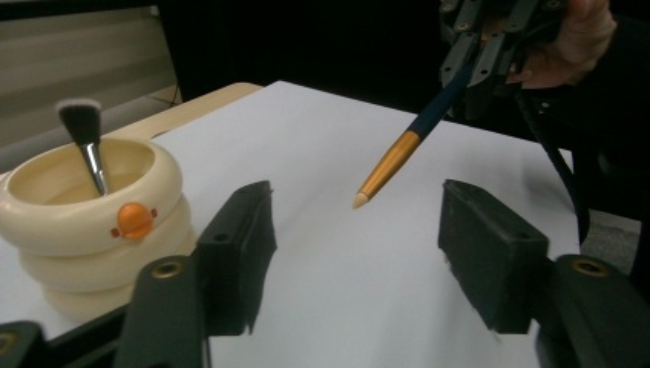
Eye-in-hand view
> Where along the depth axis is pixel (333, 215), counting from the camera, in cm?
It's about 33.0 cm away.
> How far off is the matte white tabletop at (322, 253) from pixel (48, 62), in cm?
Looks like 148.8 cm.
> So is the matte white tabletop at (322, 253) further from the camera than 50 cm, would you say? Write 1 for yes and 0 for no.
0
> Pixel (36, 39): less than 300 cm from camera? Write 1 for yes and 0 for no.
1
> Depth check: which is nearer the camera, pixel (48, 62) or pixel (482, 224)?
Pixel (482, 224) sits closer.
